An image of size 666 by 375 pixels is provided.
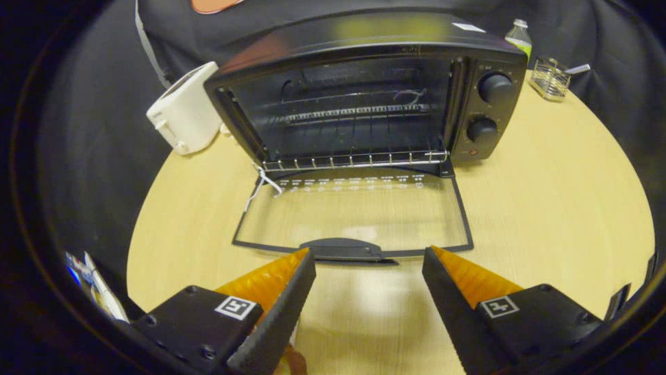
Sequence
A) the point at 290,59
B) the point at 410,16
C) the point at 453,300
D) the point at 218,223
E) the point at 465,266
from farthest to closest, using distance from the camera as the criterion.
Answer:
the point at 218,223 → the point at 410,16 → the point at 290,59 → the point at 465,266 → the point at 453,300

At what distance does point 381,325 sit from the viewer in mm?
174

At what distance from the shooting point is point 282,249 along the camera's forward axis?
230mm

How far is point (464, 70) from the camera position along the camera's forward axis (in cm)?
14.0

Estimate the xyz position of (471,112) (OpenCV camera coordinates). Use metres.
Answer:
(0.135, -0.084, 0.175)

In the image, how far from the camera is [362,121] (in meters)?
0.299

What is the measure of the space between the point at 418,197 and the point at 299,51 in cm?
22.6

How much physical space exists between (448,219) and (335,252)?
0.440ft

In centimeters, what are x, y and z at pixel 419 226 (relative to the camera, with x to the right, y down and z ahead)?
(9.6, 5.3, 23.3)

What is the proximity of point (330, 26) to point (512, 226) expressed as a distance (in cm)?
37.0

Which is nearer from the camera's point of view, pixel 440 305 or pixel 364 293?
pixel 440 305

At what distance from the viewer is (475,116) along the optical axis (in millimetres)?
178

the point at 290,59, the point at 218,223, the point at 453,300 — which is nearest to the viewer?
the point at 453,300

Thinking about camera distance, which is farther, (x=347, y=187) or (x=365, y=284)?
(x=347, y=187)

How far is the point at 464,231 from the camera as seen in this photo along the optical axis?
0.684 feet

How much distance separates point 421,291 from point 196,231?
1.116ft

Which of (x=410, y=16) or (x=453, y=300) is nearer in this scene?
(x=453, y=300)

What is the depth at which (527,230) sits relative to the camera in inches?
7.17

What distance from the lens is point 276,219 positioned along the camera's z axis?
28.7cm

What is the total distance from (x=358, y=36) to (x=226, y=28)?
0.627m

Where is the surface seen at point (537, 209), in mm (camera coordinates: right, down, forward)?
(258, 43, 191)

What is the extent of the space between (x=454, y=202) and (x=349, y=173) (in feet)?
0.479

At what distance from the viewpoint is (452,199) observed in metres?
0.241
